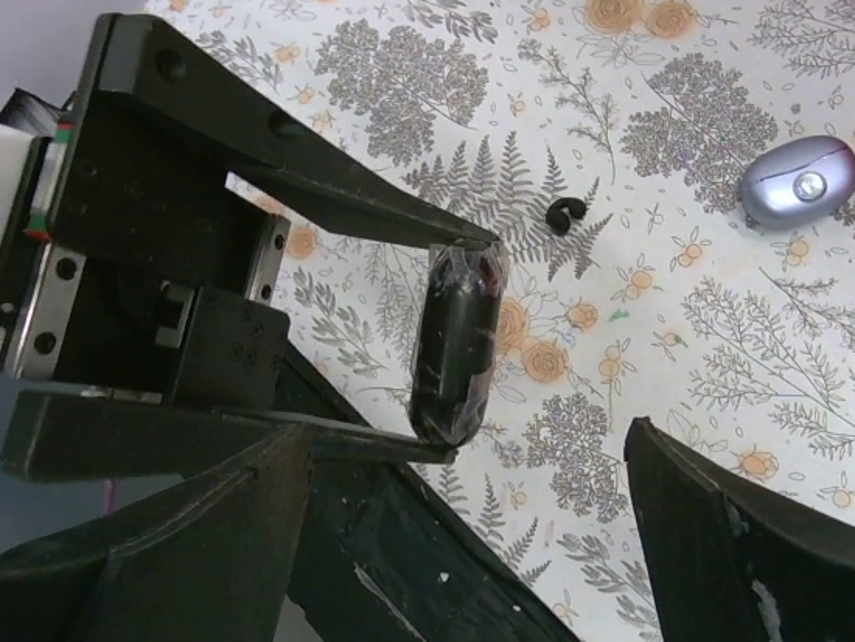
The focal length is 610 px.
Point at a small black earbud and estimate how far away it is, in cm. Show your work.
Pixel: (558, 221)
Edges: (550, 226), (580, 199)
Size in pixels = √((580 - 550)² + (226 - 199)²) = 40 px
Physical size ≈ 2.7 cm
Depth = focal length · physical size / size in pixels = 610 · 2.7 / 40 = 41.2 cm
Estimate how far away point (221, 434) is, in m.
0.175
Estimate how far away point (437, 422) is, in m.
0.187
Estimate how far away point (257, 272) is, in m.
0.227
